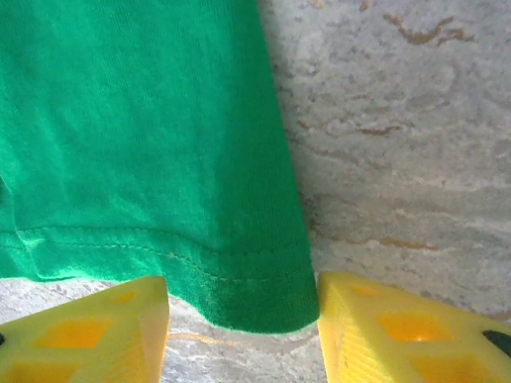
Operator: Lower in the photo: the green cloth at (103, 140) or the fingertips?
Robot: The fingertips.
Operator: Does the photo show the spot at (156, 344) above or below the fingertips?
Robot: Below.
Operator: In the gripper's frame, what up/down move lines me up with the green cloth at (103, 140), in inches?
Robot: Up 1.1 inches.
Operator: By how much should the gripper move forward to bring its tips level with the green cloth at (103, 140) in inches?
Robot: 1.2 inches.
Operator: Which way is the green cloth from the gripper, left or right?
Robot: Left.
